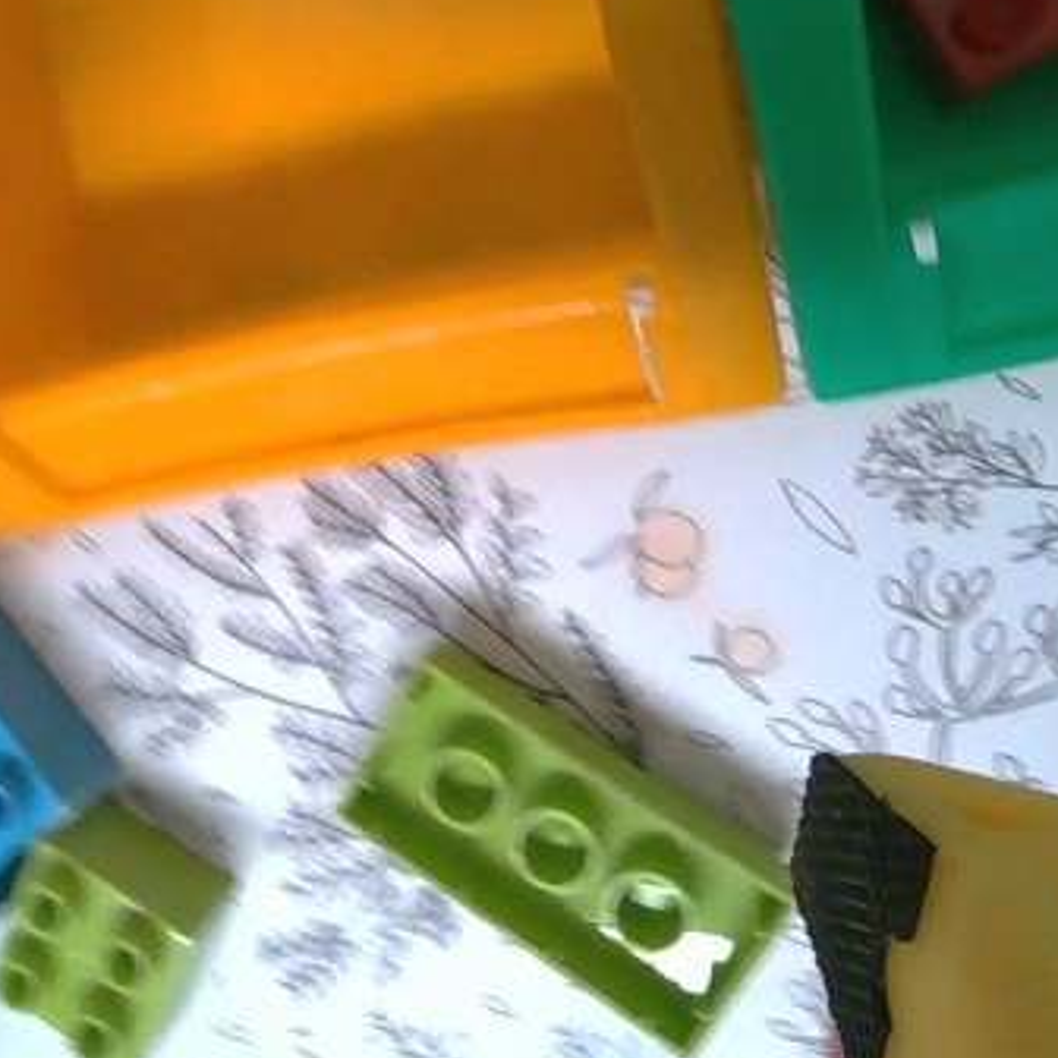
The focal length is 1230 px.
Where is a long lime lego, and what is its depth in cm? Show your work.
Location: (574, 848)
Endpoints: (389, 717), (750, 969)
Size in the image = sqrt((750 - 389)**2 + (969 - 717)**2) = 440 px
Actual size ~ 6.3 cm
Depth = focal length * actual size / size in the image = 1230 * 6.3 / 440 = 17.6 cm
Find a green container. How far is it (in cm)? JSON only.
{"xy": [842, 70], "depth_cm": 10.9}
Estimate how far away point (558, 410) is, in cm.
15.8
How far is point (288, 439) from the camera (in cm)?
16.9
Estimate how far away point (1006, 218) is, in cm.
12.9
